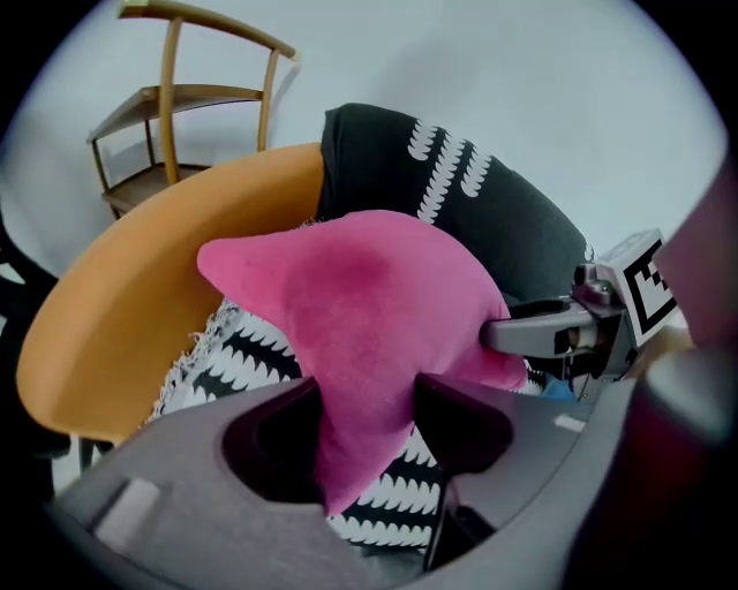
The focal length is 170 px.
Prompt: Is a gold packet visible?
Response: No.

